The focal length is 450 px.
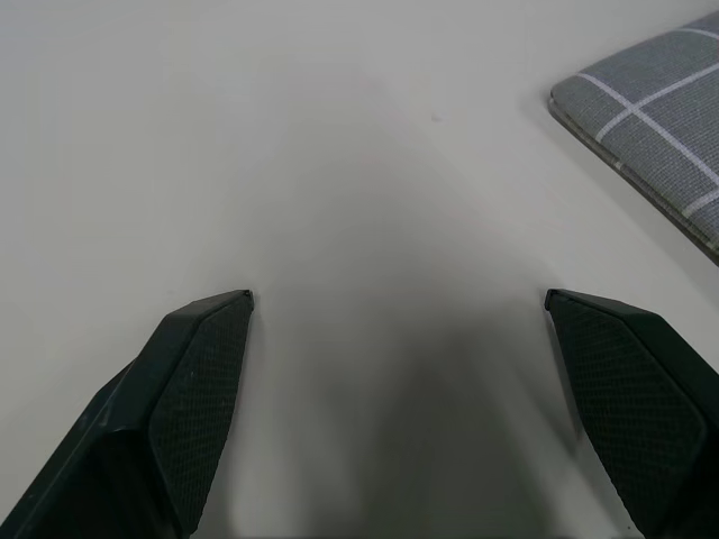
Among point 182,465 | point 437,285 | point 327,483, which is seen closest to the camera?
point 182,465

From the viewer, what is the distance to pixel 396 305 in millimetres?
104

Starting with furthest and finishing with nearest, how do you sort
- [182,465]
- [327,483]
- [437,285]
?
[437,285] → [327,483] → [182,465]

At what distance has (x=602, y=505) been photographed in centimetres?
8.3

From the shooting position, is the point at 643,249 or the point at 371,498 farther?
the point at 643,249

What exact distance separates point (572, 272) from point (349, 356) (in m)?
0.057

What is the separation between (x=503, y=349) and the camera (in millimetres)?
98

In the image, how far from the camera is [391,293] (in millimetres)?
105

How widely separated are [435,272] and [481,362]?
2.4 cm

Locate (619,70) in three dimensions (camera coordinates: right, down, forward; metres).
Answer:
(0.079, -0.061, 0.133)

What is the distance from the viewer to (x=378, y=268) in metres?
0.108

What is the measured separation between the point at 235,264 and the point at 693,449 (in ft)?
0.311

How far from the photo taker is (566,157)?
12.6 cm

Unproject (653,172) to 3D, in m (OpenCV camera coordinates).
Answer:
(0.075, -0.025, 0.112)

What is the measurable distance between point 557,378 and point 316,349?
0.053m

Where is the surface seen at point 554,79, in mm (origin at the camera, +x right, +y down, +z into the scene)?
(64, -63, 144)

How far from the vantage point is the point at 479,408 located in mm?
92

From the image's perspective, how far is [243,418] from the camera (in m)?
0.092

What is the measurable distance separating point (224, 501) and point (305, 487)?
16 mm

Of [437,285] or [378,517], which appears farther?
[437,285]

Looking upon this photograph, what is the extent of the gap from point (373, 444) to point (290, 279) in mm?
43

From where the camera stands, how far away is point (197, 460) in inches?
2.71

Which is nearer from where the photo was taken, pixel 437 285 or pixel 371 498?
pixel 371 498
